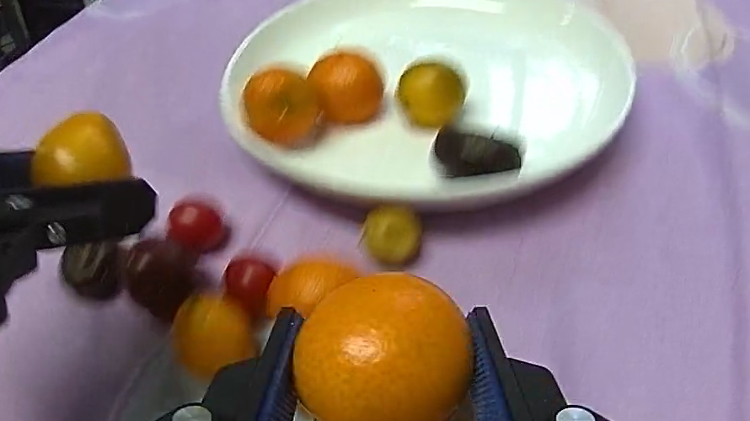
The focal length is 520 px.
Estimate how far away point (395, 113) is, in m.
0.314
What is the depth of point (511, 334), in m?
0.212
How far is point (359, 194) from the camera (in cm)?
23.5
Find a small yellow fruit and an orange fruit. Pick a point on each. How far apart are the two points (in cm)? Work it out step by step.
Small yellow fruit: at (392, 234), depth ≈ 23.0 cm
Orange fruit: at (212, 333), depth ≈ 19.0 cm
Offset in the image plane ≈ 7.9 cm
Depth offset = 23.0 − 19.0 = 4.0 cm
Total distance = √(offset in the image plane² + depth offset²) = √(7.9² + 4.0²) = 8.9 cm
